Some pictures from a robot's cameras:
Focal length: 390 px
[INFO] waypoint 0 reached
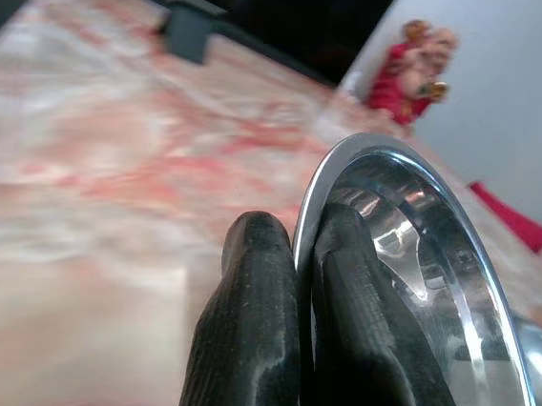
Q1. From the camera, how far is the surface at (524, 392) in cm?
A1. 16.3cm.

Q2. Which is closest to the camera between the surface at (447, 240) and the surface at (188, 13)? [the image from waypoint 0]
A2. The surface at (447, 240).

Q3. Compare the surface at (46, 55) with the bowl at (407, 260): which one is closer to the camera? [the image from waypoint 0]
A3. The bowl at (407, 260).

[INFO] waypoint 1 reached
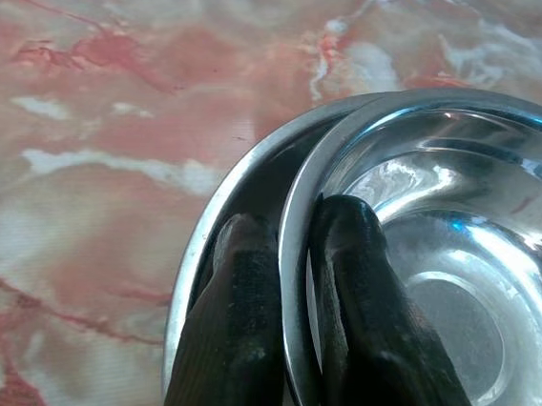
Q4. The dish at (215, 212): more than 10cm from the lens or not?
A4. Yes.

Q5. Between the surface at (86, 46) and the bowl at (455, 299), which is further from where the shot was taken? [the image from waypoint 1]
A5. The surface at (86, 46).

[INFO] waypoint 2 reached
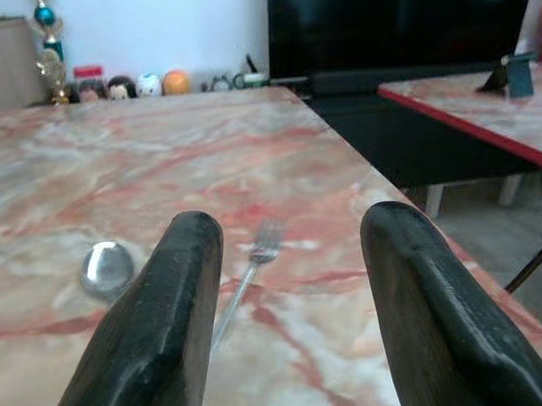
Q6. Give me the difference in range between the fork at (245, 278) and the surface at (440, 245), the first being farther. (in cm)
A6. 23.9cm.

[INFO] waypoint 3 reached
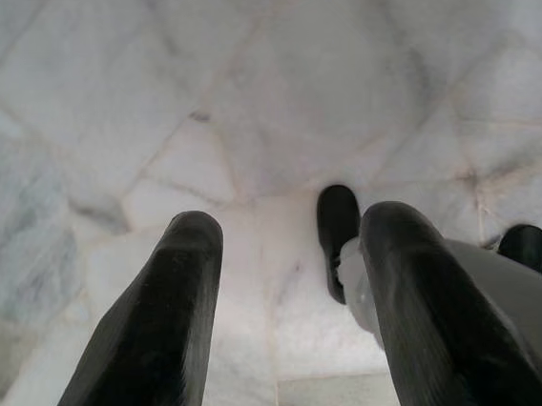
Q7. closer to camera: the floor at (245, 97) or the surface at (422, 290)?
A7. The surface at (422, 290).

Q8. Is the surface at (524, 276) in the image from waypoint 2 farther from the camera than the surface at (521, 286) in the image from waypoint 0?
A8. Yes.

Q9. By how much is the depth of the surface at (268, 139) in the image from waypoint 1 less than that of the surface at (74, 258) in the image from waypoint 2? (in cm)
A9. 19.8cm.

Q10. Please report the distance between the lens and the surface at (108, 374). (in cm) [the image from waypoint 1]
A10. 11.4cm.

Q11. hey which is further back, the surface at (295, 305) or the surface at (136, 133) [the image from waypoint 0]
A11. The surface at (136, 133).

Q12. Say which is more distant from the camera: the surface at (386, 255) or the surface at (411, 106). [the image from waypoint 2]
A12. The surface at (411, 106).

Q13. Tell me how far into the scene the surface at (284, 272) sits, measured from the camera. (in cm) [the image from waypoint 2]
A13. 32.3cm.

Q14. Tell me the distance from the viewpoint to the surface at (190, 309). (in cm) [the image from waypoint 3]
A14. 6.3cm.

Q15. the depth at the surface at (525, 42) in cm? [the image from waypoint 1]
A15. 26.3cm.

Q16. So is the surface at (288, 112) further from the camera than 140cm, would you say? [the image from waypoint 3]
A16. No.

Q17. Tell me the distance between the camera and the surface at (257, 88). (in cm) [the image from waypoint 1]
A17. 19.0cm.

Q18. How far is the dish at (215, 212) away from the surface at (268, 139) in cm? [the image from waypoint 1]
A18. 3.9cm.

